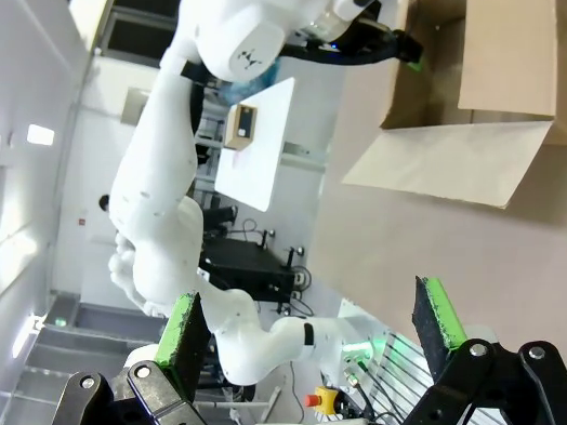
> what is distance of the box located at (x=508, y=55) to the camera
Roughly 38 centimeters
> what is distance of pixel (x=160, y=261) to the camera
Roughly 53 centimeters
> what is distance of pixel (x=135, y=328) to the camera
Roughly 537 centimeters
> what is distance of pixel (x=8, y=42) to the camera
Roughly 237 centimeters
